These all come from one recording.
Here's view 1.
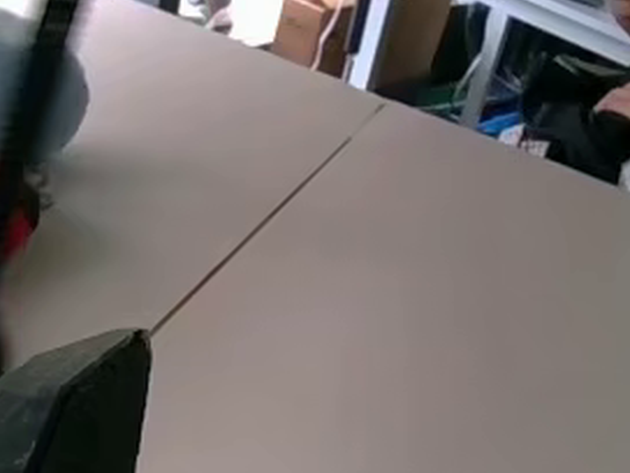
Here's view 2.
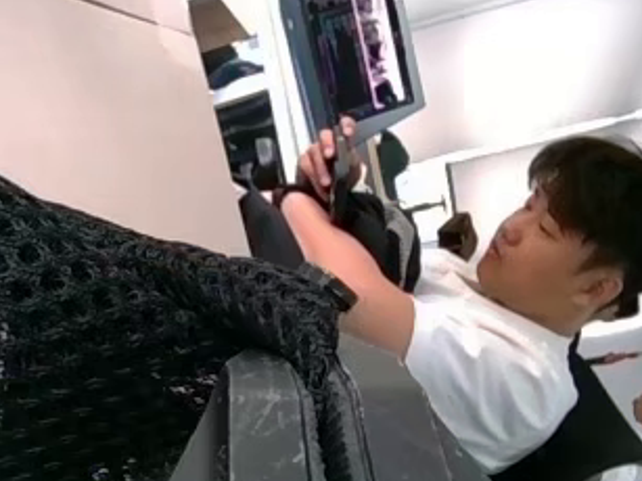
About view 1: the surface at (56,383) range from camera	3 in
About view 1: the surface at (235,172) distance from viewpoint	20 in
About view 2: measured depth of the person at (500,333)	39 in
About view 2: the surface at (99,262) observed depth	4 in
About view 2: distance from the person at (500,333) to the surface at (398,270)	5 in
